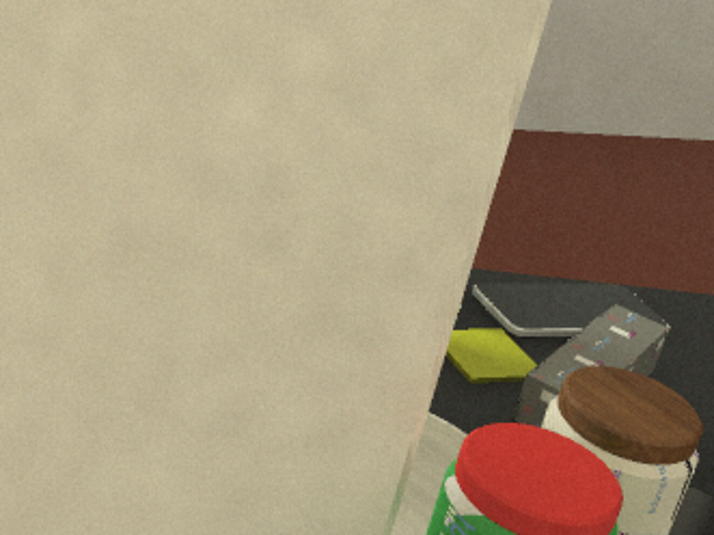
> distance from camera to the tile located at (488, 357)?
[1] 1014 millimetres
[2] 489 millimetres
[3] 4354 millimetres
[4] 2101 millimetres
[1] 1014 millimetres
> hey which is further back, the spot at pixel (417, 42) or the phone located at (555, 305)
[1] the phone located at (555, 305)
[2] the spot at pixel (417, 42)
[1] the phone located at (555, 305)
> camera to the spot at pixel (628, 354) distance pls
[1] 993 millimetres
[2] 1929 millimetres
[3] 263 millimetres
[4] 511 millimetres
[1] 993 millimetres
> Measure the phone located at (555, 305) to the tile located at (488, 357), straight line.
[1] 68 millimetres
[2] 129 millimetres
[2] 129 millimetres
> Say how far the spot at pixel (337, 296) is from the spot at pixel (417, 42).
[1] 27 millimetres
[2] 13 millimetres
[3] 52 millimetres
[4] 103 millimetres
[4] 103 millimetres
